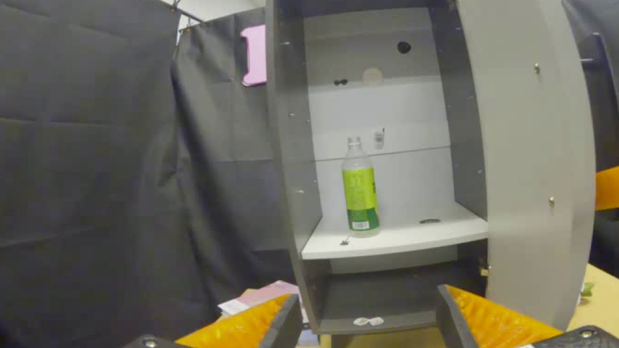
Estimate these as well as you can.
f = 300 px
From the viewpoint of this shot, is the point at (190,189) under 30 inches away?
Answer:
no
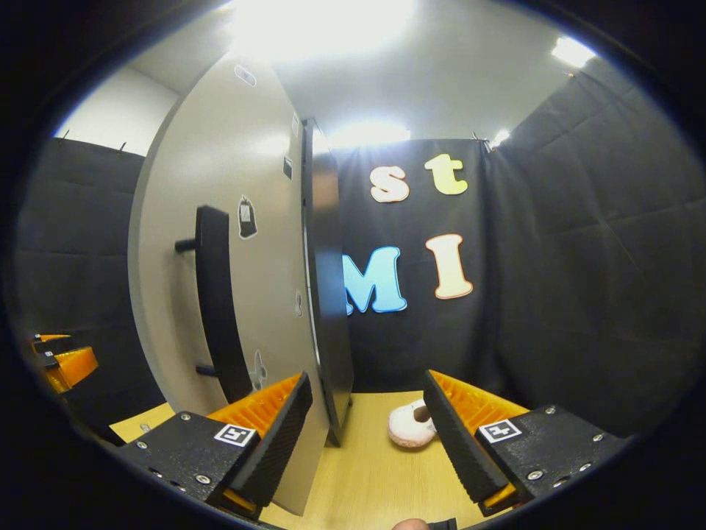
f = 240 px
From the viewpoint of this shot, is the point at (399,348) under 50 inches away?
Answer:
yes
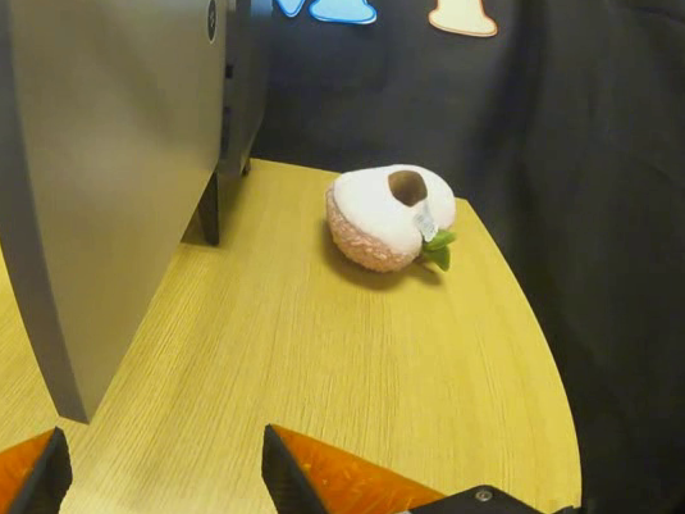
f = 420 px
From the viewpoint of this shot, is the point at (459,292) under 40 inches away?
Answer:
yes
